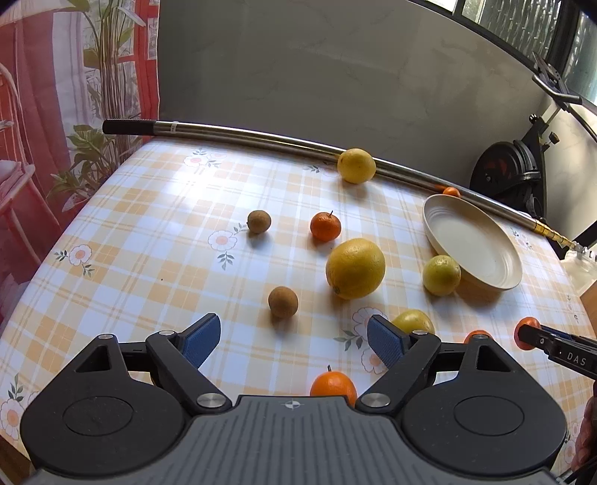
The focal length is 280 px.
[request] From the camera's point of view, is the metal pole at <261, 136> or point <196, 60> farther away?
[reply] point <196, 60>
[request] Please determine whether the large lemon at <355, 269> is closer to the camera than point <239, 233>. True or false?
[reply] true
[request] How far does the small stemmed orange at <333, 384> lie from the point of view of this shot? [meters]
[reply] 0.183 m
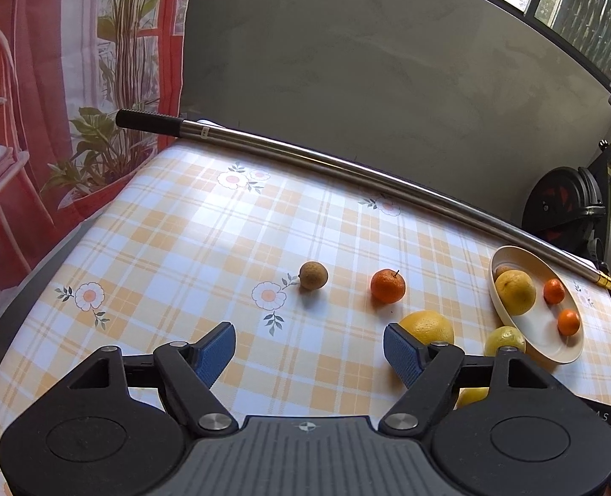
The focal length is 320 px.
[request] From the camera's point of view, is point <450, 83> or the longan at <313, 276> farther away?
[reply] point <450, 83>
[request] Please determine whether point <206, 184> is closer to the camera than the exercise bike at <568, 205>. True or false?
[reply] true
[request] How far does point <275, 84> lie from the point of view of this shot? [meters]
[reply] 1.279 m
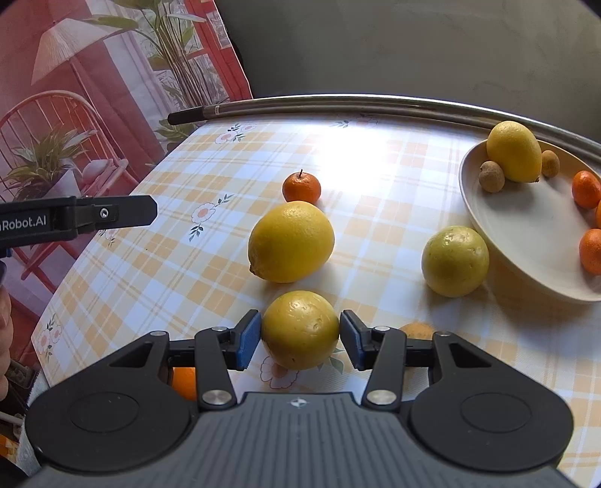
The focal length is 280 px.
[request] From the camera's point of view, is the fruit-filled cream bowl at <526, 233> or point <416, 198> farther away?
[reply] point <416, 198>
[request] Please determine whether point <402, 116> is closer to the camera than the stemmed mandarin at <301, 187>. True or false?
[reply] false
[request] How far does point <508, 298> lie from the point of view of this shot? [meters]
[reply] 0.155 m
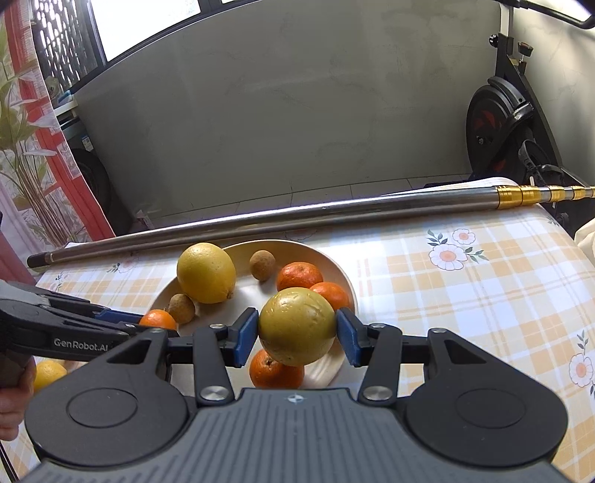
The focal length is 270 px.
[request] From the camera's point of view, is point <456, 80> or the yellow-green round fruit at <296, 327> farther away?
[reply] point <456, 80>
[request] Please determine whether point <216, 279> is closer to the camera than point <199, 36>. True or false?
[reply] true
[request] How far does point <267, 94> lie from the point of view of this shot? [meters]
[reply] 1.105 m
